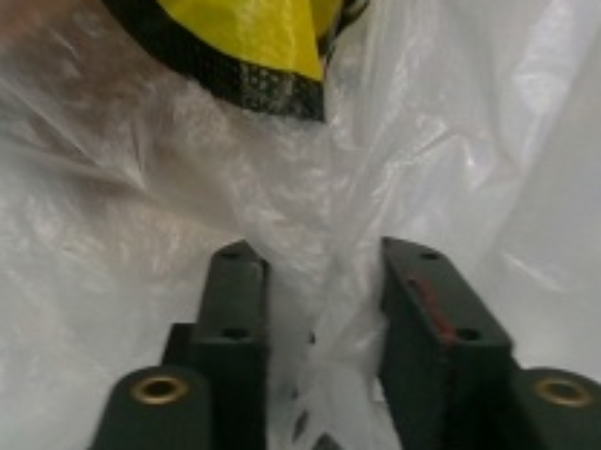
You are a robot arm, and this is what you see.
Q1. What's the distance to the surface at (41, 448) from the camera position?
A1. Around 11 cm.

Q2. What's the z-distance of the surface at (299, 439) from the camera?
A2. I'd say 10 cm.

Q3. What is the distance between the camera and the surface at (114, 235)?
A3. Approximately 13 cm.

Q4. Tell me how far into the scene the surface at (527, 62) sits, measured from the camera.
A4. Somewhere near 17 cm.

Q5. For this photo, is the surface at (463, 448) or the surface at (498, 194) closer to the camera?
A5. The surface at (463, 448) is the nearer one.

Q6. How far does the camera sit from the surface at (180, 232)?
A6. The surface at (180, 232) sits about 13 cm away.

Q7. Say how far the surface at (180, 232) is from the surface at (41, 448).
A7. Best guess: 5 cm.

